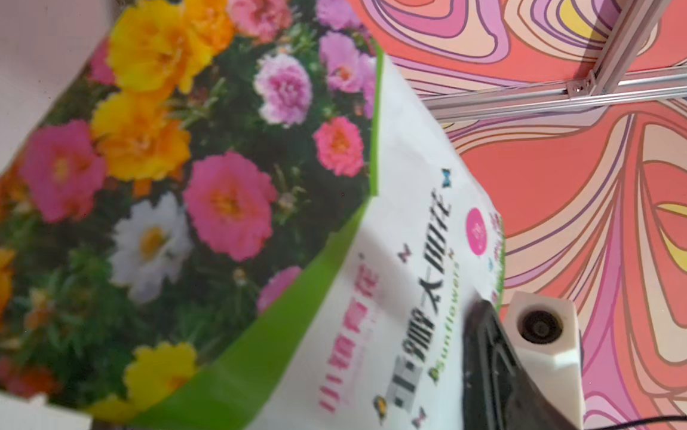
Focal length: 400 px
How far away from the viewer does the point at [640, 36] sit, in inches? 19.9 in or so.
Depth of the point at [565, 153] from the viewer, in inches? Estimated at 25.4 in.
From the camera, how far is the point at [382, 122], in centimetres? Depth: 11.2 cm.
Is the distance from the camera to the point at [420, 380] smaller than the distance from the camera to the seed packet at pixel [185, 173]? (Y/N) N
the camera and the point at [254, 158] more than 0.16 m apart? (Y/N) N
